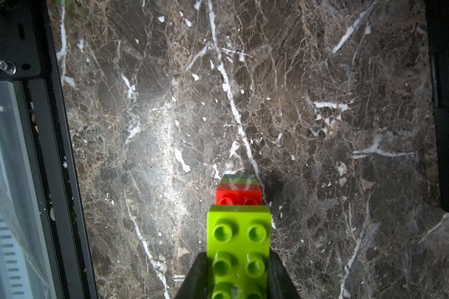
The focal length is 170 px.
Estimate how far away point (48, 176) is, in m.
0.224
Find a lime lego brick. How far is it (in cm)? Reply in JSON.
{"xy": [238, 225], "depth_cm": 8.3}
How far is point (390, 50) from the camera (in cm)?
19.0
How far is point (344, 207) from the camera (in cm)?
21.4
